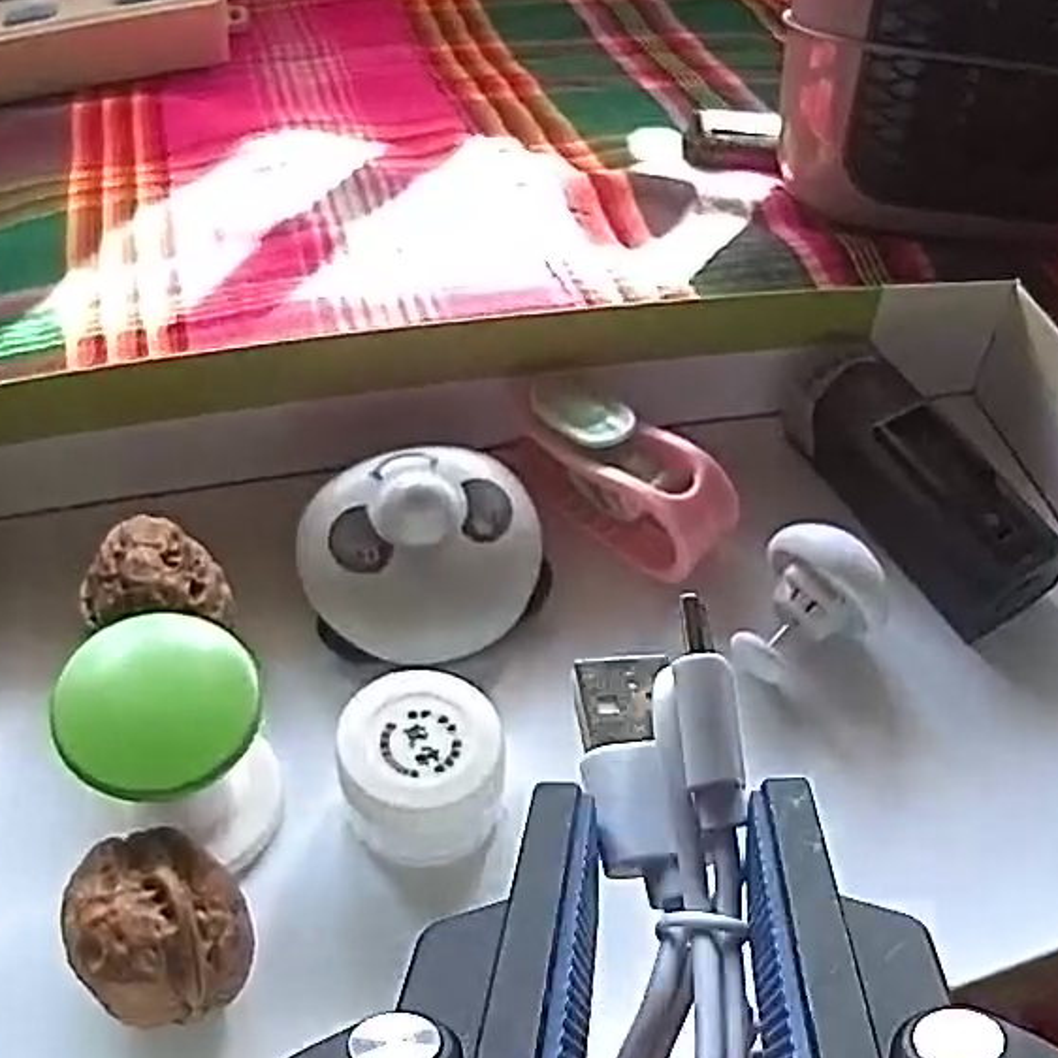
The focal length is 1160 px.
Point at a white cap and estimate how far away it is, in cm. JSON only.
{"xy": [422, 748], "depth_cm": 17.5}
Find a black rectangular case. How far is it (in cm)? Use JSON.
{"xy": [940, 501], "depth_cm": 22.7}
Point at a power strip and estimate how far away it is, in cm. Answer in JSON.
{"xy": [53, 46], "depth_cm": 32.8}
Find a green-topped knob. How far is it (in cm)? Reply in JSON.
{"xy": [159, 708], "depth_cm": 15.7}
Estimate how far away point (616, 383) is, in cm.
24.3
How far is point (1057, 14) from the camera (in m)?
0.279
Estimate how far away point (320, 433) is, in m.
0.227
